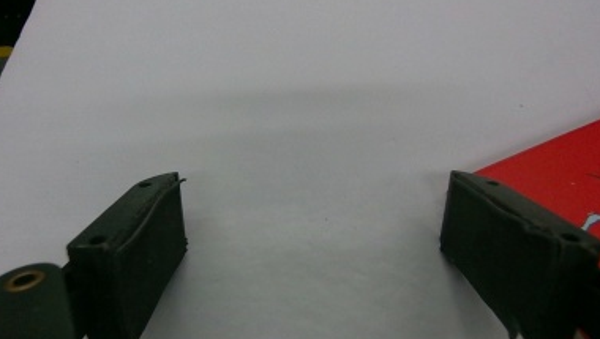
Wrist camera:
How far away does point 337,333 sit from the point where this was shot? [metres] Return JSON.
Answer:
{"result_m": 0.090}
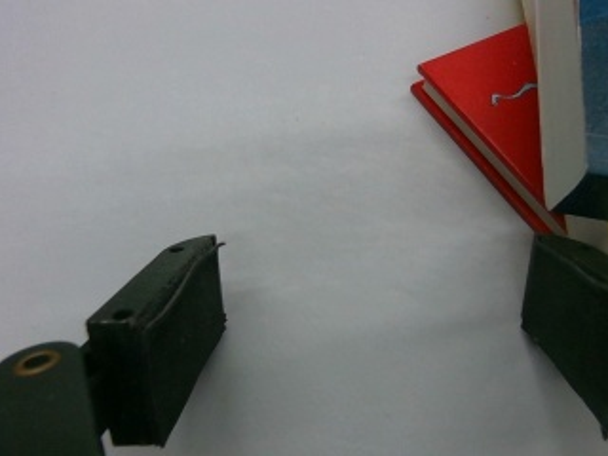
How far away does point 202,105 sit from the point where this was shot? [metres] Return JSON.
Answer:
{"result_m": 0.143}
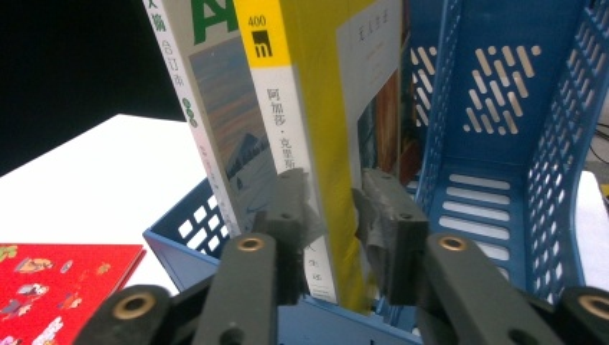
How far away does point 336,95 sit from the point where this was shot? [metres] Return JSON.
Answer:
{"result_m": 0.128}
